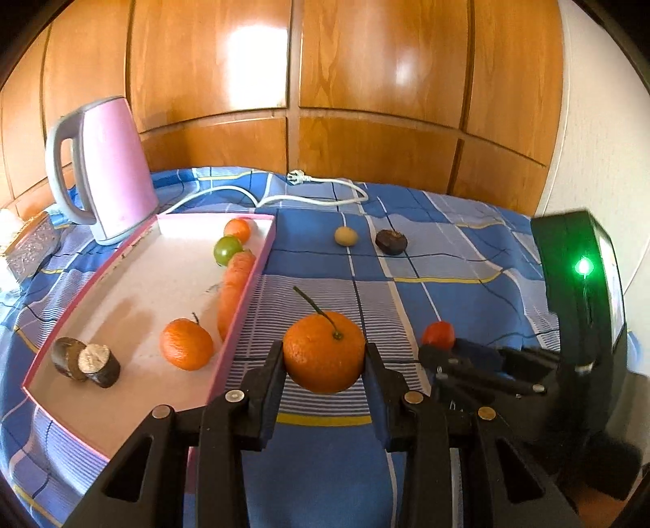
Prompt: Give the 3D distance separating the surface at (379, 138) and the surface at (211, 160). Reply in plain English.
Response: The distance of the surface at (379, 138) from the surface at (211, 160) is about 363 mm.

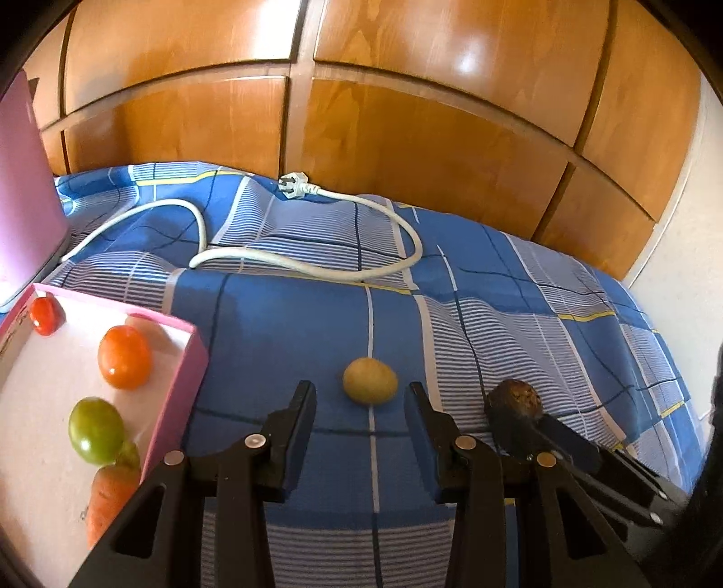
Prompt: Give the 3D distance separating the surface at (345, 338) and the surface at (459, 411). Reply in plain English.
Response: The distance of the surface at (345, 338) from the surface at (459, 411) is about 83 mm.

